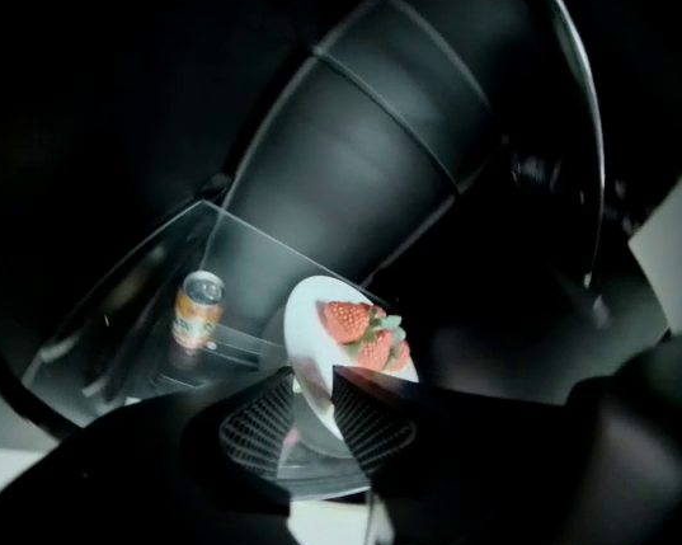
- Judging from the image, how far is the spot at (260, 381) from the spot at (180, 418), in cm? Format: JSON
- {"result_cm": 4.1}
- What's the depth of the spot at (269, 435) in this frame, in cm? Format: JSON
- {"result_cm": 6.9}
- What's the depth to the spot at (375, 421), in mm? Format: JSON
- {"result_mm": 66}
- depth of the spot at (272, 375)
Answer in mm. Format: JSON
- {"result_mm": 87}
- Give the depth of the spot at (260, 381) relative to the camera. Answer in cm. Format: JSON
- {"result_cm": 7.8}
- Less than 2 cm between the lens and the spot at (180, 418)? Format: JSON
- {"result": false}
